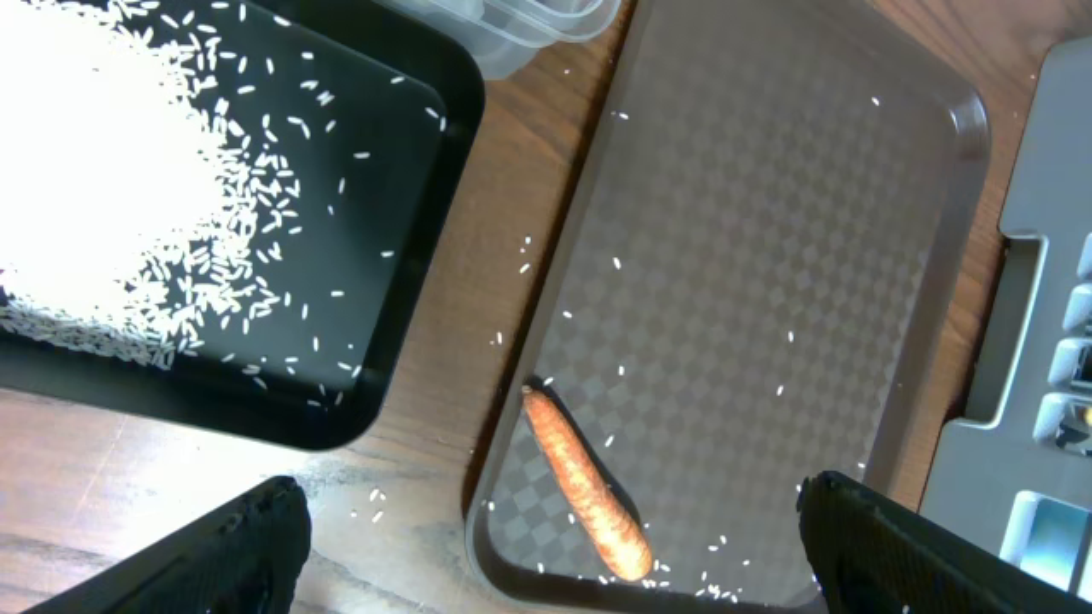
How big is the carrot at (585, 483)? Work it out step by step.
True span ≈ 12.7 cm
Endpoints: (527, 387), (641, 577)
Span in pixels = √((641 - 527)² + (577 - 387)²) = 222 px
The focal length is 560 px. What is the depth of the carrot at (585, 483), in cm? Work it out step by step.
Depth = focal length · true span / span in pixels = 560 · 12.7 / 222 = 32.0 cm
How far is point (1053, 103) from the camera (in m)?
0.428
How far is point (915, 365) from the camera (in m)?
0.404
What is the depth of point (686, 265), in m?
0.332
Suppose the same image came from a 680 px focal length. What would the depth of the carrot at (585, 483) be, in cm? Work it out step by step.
Depth = focal length · true span / span in pixels = 680 · 12.7 / 222 = 38.9 cm
